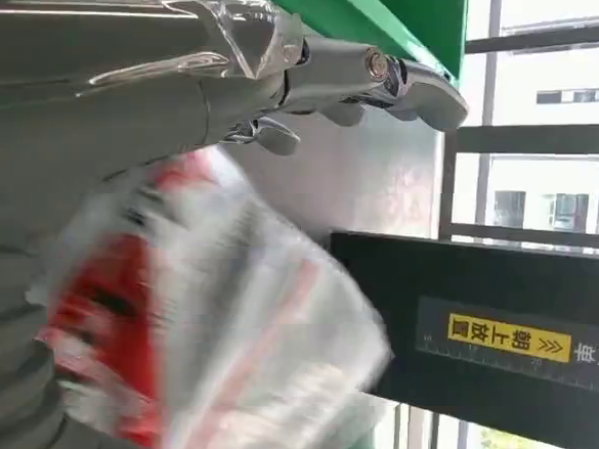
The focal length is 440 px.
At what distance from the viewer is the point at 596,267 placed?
282 mm

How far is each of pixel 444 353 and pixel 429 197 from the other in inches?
16.92

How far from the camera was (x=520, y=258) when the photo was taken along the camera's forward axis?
313mm

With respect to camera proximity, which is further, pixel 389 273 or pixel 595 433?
pixel 389 273

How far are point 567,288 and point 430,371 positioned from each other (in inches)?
5.11

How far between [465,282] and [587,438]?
0.138 metres

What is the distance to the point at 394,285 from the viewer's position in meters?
0.377

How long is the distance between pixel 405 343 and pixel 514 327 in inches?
3.65

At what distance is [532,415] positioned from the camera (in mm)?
305

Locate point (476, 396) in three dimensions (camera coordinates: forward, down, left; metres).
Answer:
(0.332, 0.138, -0.141)

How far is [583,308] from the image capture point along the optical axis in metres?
0.286

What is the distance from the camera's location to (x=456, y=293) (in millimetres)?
344

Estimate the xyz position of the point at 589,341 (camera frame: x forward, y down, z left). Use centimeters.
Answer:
(28.3, 8.3, -20.4)

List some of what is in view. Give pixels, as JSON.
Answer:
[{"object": "parcel", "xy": [212, 318]}]

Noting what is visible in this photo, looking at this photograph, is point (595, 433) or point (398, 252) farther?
point (398, 252)

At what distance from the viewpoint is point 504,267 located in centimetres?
32.0

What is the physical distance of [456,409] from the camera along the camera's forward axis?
0.342m
